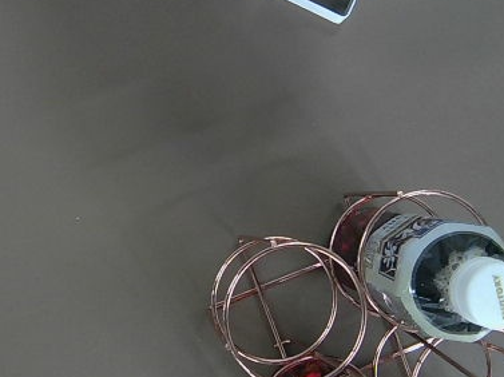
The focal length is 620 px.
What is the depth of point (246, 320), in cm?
48.3
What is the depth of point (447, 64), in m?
0.502
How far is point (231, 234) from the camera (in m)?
0.484
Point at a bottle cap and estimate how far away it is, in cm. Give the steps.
Location: (488, 288)
Edges: (480, 323), (500, 261)
Size in the image = √((500 - 480)² + (323 - 261)²) = 65 px
True size ≈ 2.9 cm
Distance = focal length × true size / size in the image = 620 × 2.9 / 65 = 27.7 cm
